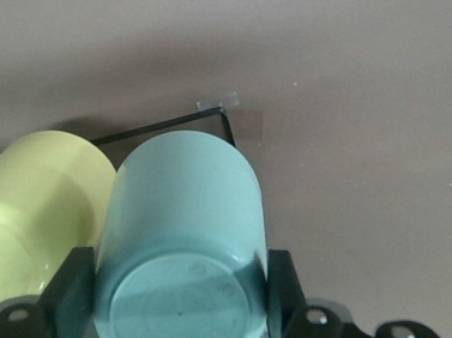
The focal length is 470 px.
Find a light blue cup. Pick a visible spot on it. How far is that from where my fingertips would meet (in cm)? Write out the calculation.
Where the fingertips would meet: pixel (183, 272), depth: about 16.4 cm
Light blue cup: pixel (182, 252), depth: about 13.3 cm
Forward = object depth - fingertip depth = 13.3 - 16.4 = -3.1 cm
Right of the fingertips: about 0.2 cm
Down from the fingertips: about -1.7 cm
Total distance = sqrt(forward^2 + right^2 + down^2) = sqrt((-3.1)^2 + 0.2^2 + (-1.7)^2) = 3.5 cm
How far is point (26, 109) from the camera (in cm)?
33.1
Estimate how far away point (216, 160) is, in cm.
18.7
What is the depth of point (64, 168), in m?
0.223
